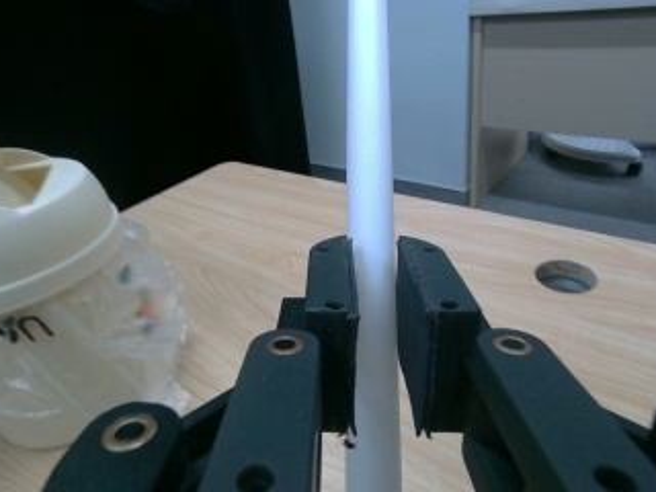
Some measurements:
How far would I have to move to get from the straw at (374, 154) to the cup at (7, 247) in a straight line? Answer: 230 millimetres.
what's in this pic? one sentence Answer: A black two-jaw gripper has an upright white rod between its jaws, above a light wood surface with a cream lidded container on the left.
In terms of distance from the camera, does the straw at (374, 154) exceed the cup at (7, 247)? True or false? Answer: False.
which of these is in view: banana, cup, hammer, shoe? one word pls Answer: Cup
depth of point (458, 365) Answer: 76 millimetres.
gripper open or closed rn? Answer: It's closed on a white rod.
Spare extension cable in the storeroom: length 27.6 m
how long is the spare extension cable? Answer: The spare extension cable is 27.6 m long.
